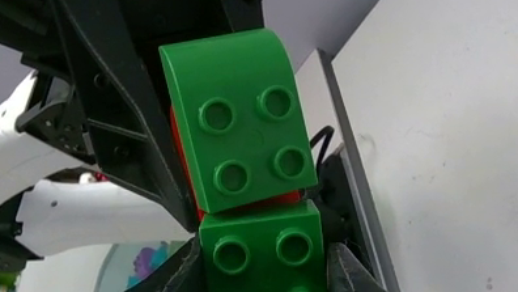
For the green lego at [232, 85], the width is 33 mm.
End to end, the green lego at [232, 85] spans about 46 mm.
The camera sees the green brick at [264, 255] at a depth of 137 mm.
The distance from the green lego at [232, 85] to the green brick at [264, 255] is 46 mm.
